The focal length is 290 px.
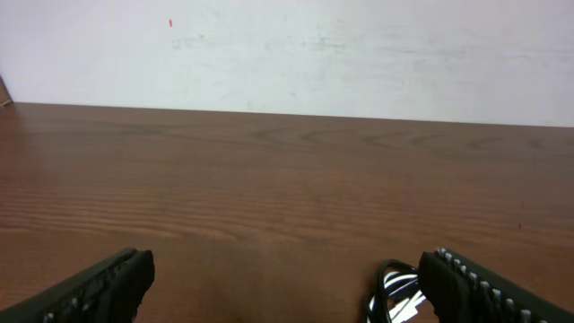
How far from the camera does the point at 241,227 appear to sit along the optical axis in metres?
0.333

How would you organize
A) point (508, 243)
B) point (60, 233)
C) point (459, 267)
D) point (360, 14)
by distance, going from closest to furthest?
point (459, 267) < point (60, 233) < point (508, 243) < point (360, 14)

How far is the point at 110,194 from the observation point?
0.369 m

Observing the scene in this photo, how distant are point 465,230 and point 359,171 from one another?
0.158 meters

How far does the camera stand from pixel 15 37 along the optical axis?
53.1 centimetres

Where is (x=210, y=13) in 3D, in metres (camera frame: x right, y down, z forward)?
(-0.138, -0.258, 0.506)

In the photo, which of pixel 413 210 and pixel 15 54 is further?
pixel 15 54

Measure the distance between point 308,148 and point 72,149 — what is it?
1.237ft

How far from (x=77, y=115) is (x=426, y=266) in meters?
0.660

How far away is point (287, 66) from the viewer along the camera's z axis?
1.793ft

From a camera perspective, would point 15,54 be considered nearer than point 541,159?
No

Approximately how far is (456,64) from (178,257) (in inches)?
22.42

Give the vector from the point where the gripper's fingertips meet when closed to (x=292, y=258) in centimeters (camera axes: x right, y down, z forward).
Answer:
(0.5, 6.7, 20.5)

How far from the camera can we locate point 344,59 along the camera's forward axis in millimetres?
539

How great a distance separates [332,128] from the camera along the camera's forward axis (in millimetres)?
566

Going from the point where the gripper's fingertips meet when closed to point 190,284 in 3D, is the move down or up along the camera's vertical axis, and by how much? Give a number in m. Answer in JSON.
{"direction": "down", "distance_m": 0.080}

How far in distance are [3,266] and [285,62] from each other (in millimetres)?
472

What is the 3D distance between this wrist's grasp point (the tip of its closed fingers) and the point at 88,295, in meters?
0.054

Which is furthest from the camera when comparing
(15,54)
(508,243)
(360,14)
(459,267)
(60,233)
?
(15,54)

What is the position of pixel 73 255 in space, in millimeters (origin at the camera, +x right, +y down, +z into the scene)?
(-215, 93, 287)

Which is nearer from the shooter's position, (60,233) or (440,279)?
(440,279)

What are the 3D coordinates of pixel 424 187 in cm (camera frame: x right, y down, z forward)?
(19.6, 3.7, 42.0)

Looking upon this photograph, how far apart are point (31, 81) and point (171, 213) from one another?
0.488m

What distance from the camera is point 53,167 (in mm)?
411

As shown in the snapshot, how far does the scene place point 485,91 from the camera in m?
0.573

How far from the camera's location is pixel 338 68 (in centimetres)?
54.8

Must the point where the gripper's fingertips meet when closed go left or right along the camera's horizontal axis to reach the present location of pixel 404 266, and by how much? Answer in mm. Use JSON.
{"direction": "right", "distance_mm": 110}
